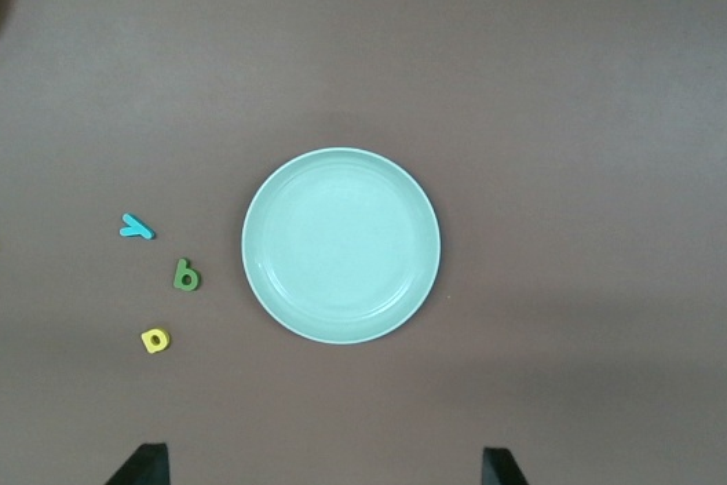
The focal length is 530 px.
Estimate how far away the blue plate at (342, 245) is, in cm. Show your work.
Physical size: about 19.7 cm
Edges: (243, 245), (439, 245)
Apparent size = 439 - 243 = 196 px
Depth = focal length * physical size / apparent size = 530 * 19.7 / 196 = 53.3 cm
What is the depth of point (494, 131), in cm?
53.6
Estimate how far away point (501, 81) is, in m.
0.527
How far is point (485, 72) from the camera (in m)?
0.525
